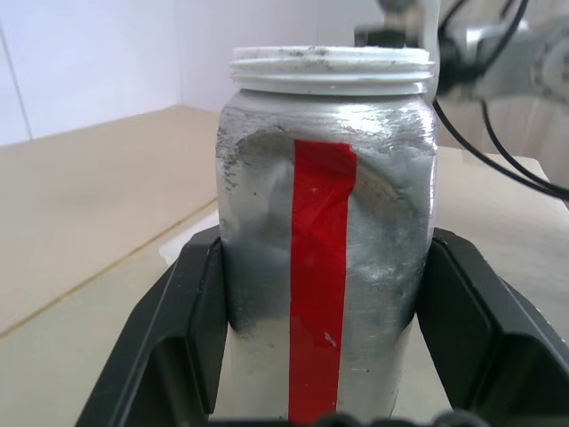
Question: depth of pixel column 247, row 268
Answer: Approximately 7.6 centimetres.

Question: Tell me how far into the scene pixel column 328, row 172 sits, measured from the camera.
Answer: Approximately 6.4 centimetres.

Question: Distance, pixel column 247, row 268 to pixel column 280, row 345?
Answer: Approximately 2.0 centimetres.

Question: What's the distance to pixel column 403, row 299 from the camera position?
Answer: Approximately 7.5 centimetres.

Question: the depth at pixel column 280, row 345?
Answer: Approximately 7.9 centimetres.

